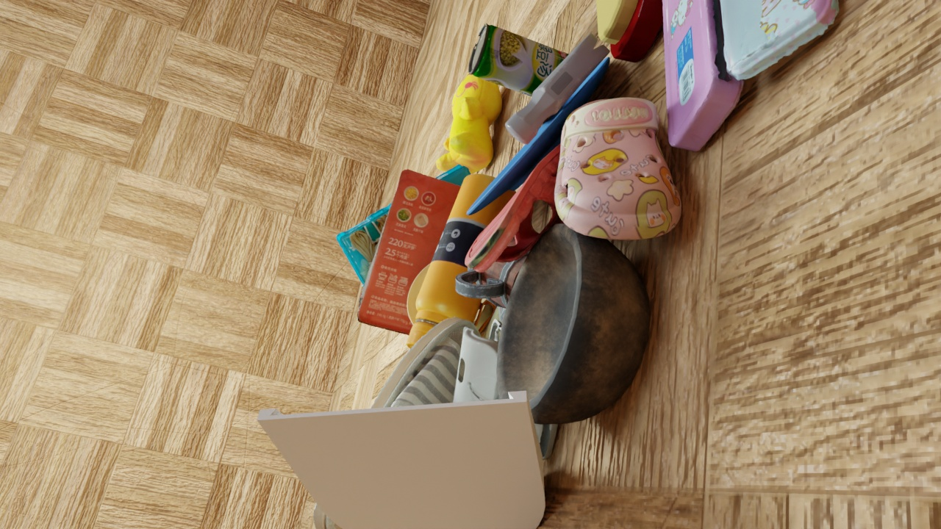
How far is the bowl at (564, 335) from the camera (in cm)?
54.8
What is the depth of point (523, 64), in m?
0.837
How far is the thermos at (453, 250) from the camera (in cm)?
83.8
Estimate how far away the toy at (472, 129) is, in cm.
116.2
